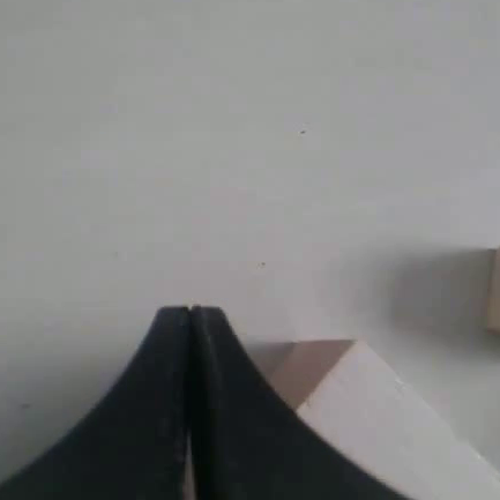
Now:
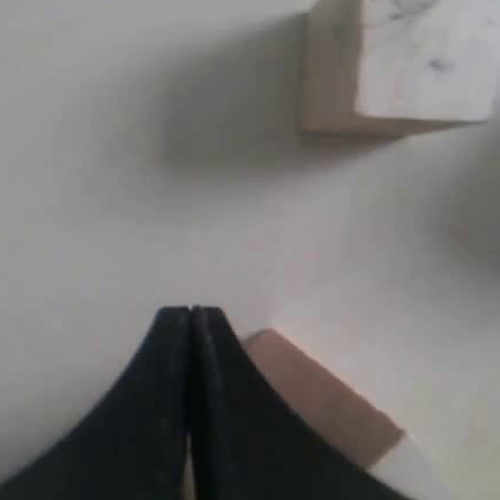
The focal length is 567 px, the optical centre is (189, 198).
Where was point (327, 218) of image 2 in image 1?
[494, 395]
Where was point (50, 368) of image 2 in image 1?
hidden
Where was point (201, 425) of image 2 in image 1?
on the gripper
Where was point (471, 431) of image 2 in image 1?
out of view
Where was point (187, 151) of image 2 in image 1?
[401, 321]
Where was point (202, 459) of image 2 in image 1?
on the gripper
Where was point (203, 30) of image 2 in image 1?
[424, 246]
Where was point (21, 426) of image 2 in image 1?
hidden
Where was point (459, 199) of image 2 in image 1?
out of view
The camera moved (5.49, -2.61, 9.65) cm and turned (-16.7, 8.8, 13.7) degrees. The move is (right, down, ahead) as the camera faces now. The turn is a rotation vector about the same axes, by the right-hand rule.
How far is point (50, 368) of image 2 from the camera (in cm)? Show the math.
In image 1: hidden, so can't triangulate
Depth ≈ 16.1 cm
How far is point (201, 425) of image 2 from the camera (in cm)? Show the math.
In image 1: it moves with the camera, so can't triangulate
Depth ≈ 8.8 cm
